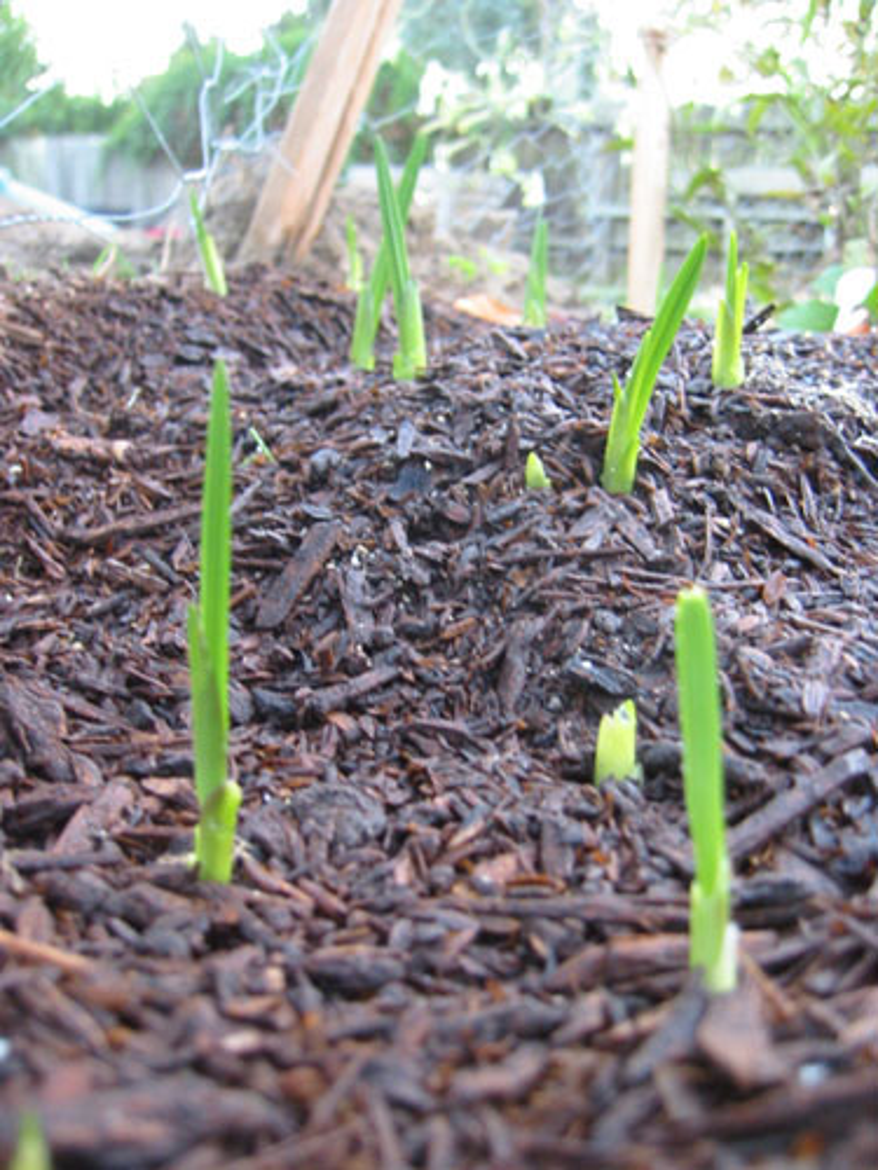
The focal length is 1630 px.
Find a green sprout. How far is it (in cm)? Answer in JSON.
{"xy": [216, 651], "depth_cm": 39.2}
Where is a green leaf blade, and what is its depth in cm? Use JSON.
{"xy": [218, 534], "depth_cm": 38.3}
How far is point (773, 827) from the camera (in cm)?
42.9
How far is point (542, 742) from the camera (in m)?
0.501
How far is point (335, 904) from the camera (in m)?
0.414
